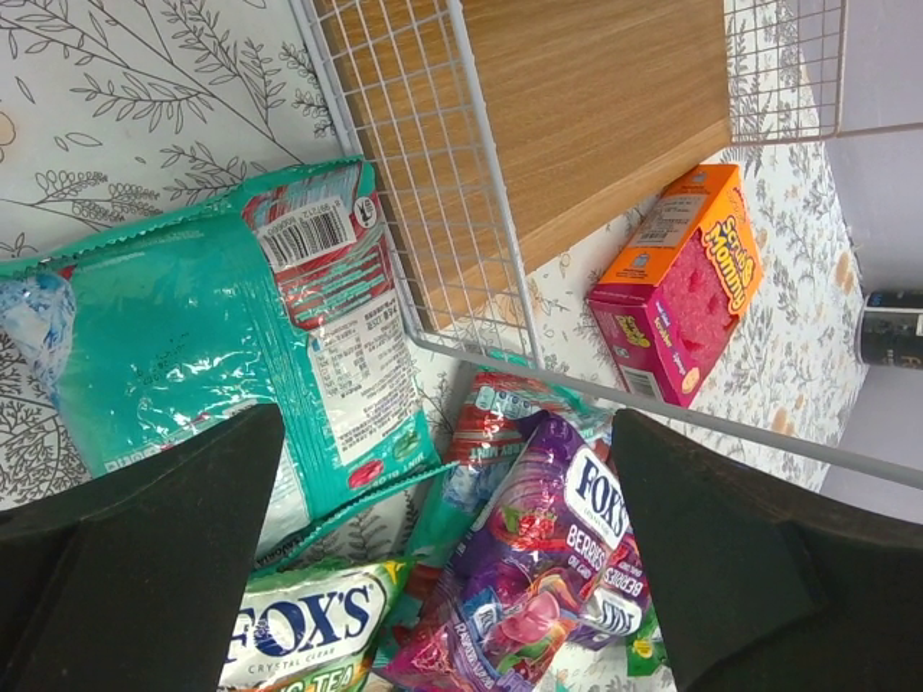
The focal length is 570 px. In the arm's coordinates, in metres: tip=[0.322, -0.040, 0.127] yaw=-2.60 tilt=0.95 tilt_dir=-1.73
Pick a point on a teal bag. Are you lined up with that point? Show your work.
Teal bag: at (168, 323)
Spot straight below the gripper: (302, 367)
Gap right in the image ≈ -0.044 m
Gap up in the image ≈ 0.020 m
Image right, in the arm's axes = (cos(yaw), sin(yaw)) = (cos(-2.60), sin(-2.60)) = (-0.857, -0.516)
Image up, in the arm's axes = (-sin(yaw), cos(yaw)) = (0.516, -0.857)
Move = gap right × image right + gap up × image up = -0.044 × (-0.857, -0.516) + 0.020 × (0.516, -0.857) = (0.048, 0.006) m
Goal = tip + move = (0.322, -0.040) + (0.048, 0.006) = (0.370, -0.034) m
Length of the move = √(0.048² + 0.006²) = 0.048 m
Lined up (within 0.02 m)? 0.048 ≥ 0.02, so no
